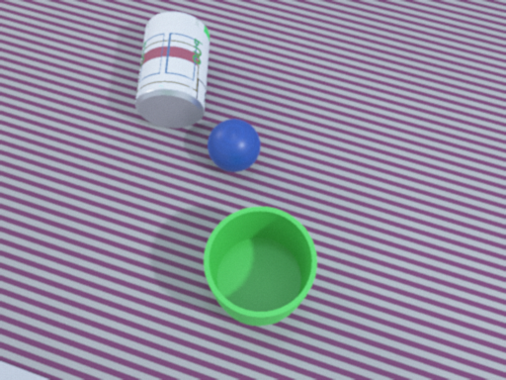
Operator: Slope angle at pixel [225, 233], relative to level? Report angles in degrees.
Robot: 88
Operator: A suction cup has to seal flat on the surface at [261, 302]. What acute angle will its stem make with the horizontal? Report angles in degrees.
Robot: 90
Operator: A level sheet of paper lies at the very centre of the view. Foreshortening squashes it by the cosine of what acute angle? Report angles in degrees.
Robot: 23
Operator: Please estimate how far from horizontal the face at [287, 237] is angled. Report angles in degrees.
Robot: 87
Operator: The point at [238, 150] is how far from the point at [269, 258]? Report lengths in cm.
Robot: 11.4
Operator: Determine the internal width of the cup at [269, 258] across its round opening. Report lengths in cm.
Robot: 9.0
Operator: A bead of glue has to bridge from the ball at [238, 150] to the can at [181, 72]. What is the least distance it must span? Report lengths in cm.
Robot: 2.3
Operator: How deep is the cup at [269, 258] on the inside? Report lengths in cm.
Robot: 7.1
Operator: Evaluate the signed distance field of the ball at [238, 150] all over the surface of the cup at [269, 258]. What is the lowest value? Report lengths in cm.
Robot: 6.4
